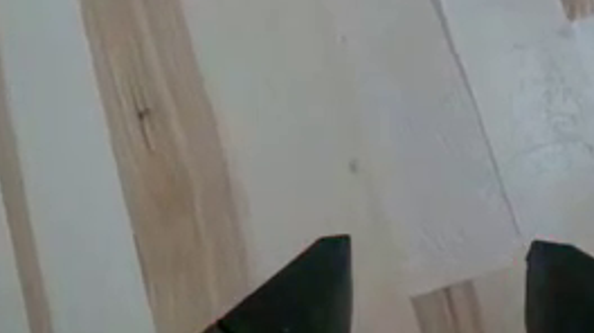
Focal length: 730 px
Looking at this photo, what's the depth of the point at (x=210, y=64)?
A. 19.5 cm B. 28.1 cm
B
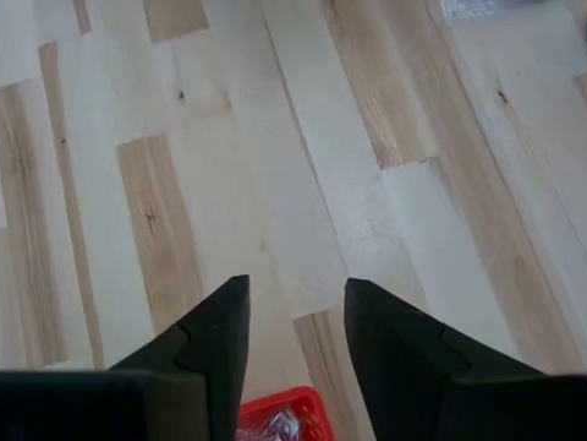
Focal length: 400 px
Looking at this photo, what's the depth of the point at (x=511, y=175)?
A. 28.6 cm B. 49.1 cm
A
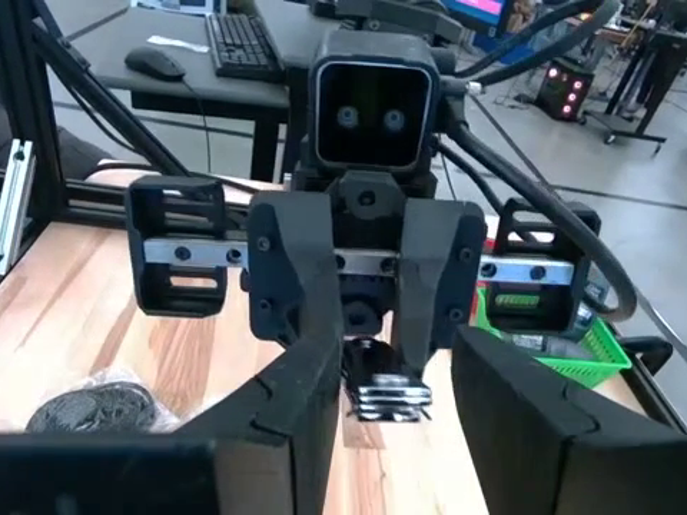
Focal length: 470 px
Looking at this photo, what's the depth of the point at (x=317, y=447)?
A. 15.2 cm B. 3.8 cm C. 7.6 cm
C
